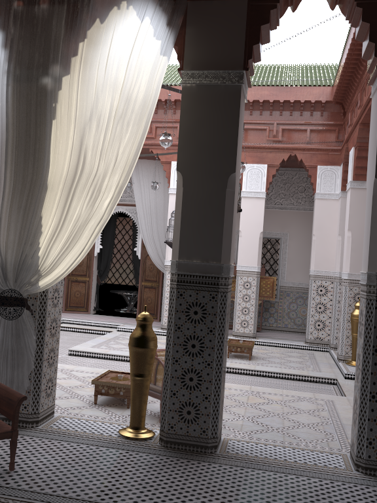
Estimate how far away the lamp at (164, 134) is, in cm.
338.2
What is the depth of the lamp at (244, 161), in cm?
413.9
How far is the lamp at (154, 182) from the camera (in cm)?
555.2
